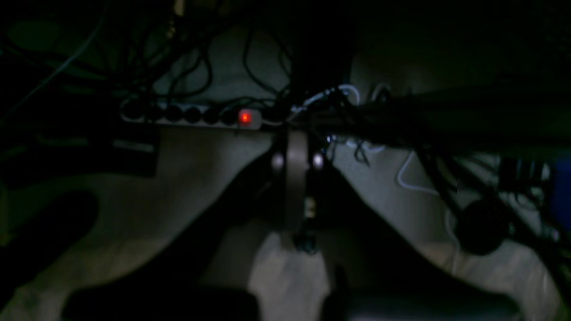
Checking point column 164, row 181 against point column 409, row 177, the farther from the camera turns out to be point column 409, row 177.
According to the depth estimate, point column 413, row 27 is 71.7 centimetres from the camera.
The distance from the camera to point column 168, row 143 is 63.3 centimetres.
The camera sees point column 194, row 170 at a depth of 65.5 centimetres.
